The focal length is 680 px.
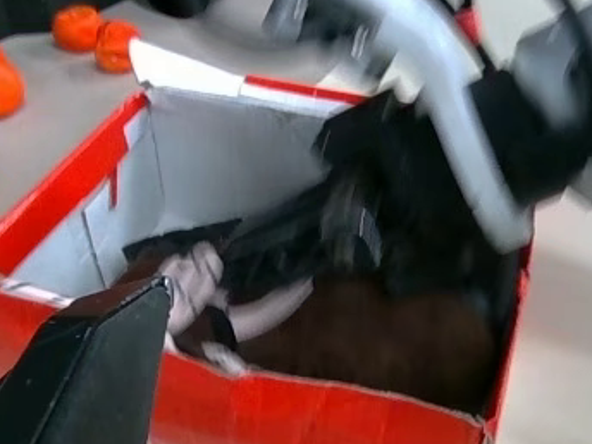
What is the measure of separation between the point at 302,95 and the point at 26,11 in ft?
1.085

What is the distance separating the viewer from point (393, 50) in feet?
0.636

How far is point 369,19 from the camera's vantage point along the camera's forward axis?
191 mm

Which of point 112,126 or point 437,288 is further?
point 112,126

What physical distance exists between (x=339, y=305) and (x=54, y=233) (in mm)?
129

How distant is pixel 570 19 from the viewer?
7.81 inches

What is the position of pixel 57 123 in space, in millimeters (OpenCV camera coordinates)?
(-167, -69, 496)

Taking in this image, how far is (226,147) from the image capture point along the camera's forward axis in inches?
13.40

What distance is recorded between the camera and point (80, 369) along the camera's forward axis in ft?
0.238

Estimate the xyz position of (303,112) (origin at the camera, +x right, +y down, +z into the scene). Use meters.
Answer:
(0.004, -0.050, 0.317)

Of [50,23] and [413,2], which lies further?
[50,23]

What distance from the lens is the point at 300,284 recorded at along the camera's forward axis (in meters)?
0.246

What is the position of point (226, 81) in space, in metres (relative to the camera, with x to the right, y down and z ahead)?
(-0.033, -0.067, 0.335)

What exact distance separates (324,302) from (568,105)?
0.109 meters

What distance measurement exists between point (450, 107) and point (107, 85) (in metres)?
0.394

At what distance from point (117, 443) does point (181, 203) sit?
0.978 ft

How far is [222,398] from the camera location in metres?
0.231

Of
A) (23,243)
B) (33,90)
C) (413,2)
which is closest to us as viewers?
(413,2)

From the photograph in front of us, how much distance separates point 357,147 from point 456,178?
0.035 meters

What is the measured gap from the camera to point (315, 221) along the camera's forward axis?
0.238 m

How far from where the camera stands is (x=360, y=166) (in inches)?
8.88

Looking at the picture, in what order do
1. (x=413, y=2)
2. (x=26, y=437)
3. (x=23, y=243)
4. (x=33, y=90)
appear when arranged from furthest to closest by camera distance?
(x=33, y=90) > (x=23, y=243) > (x=413, y=2) > (x=26, y=437)

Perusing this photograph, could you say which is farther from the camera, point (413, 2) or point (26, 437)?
point (413, 2)
